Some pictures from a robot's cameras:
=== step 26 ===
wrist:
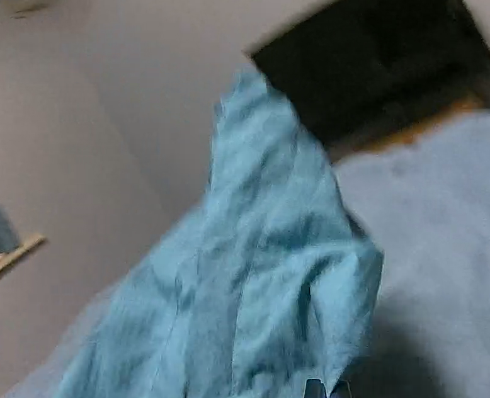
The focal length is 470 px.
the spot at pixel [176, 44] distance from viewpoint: 2.17 m
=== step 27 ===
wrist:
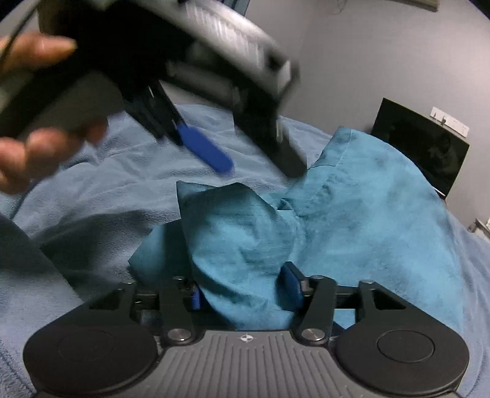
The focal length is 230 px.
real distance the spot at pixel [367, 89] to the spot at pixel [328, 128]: 0.55 m
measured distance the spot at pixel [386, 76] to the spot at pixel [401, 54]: 0.28 m
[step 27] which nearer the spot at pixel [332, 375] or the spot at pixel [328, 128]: the spot at pixel [332, 375]
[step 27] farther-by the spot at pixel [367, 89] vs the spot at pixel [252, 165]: 1.26 m
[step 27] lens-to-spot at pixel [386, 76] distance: 1.44 m
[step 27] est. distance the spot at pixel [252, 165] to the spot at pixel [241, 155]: 0.03 m
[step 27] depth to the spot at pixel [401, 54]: 1.27 m
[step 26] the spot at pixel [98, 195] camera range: 2.42 m
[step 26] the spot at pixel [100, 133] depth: 2.56 m
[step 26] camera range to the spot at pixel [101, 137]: 2.55 m
